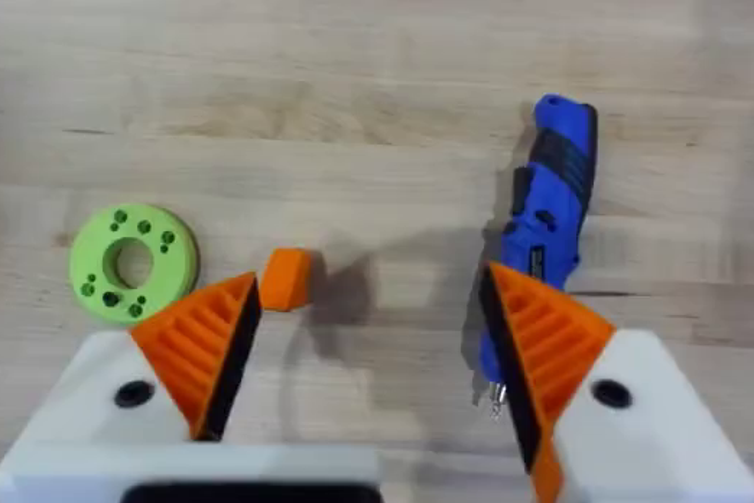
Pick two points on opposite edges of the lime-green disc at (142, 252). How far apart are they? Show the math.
Physical size ≈ 9.3 cm
Opposite edges: (75, 292), (187, 227)
Size in the image = √((187 − 75)² + (292 − 227)²) = 129 px
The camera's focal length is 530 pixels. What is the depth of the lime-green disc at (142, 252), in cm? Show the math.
Distance = focal length × physical size / size in the image = 530 × 9.3 / 129 = 38.2 cm
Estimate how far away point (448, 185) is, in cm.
39.8
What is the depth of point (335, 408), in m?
0.391
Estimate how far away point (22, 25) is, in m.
0.415
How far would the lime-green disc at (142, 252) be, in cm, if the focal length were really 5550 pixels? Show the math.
Distance = focal length × physical size / size in the image = 5550 × 9.3 / 129 = 400.1 cm
